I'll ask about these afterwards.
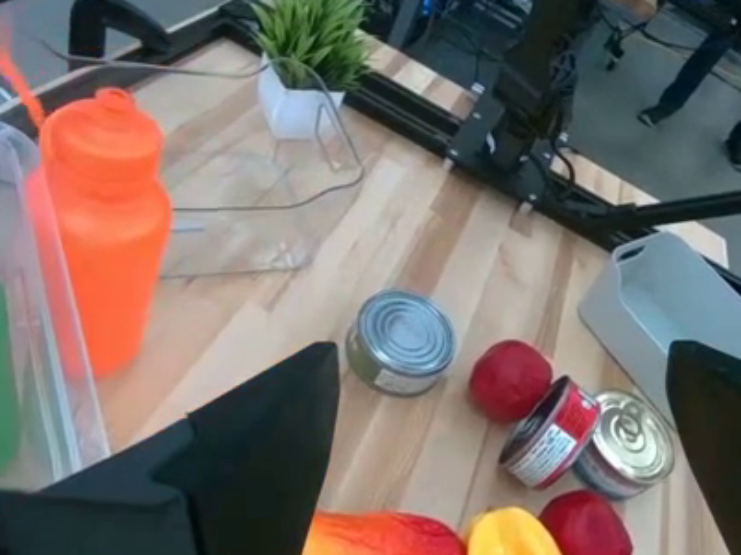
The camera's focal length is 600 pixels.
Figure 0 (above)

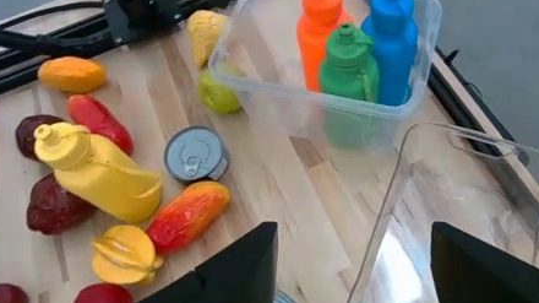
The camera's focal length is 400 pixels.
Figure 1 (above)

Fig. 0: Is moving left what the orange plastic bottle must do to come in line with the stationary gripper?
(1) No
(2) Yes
(1)
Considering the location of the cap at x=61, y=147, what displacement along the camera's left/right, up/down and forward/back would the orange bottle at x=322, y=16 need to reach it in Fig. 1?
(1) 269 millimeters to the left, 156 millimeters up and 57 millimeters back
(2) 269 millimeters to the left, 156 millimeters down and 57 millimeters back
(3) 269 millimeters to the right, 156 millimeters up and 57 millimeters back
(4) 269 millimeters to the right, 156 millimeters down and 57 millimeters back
(2)
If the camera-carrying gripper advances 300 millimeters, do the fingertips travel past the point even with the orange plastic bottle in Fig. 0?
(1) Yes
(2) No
(1)
